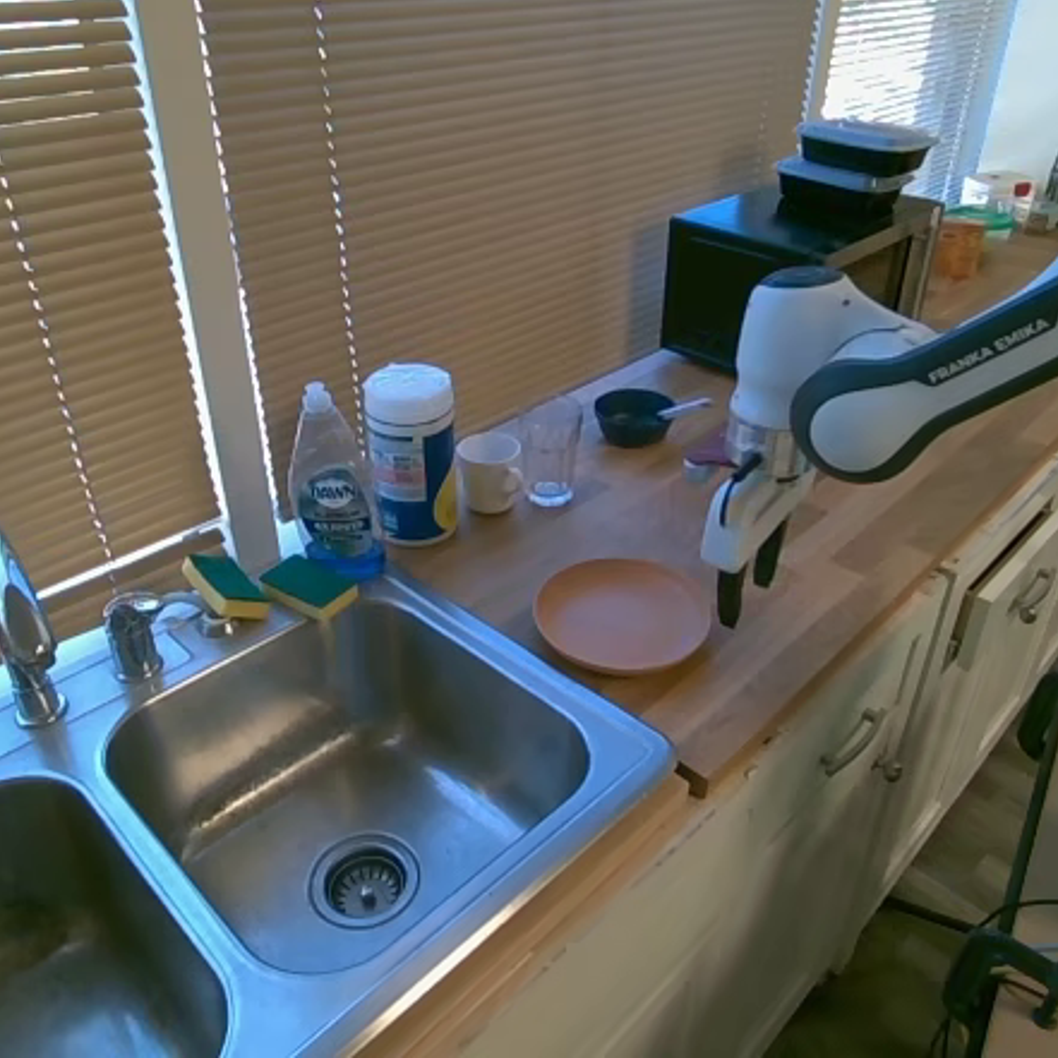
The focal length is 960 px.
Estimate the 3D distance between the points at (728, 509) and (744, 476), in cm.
3.4
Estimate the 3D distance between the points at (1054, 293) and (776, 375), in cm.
22.8
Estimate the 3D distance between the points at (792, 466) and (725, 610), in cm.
17.0
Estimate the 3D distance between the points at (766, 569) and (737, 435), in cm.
20.2
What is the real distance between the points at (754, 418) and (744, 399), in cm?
2.0
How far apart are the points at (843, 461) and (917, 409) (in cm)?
6.6
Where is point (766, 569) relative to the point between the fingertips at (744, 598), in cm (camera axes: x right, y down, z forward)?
2.7, -2.8, 1.8
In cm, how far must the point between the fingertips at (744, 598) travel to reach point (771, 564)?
4.7
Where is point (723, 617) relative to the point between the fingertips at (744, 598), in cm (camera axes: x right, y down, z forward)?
-3.1, 1.5, -3.4
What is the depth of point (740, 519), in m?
0.845
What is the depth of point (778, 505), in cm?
92.0
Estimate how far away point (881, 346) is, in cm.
76.2
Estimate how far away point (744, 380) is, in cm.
85.2
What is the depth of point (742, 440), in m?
0.873
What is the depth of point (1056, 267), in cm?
65.8
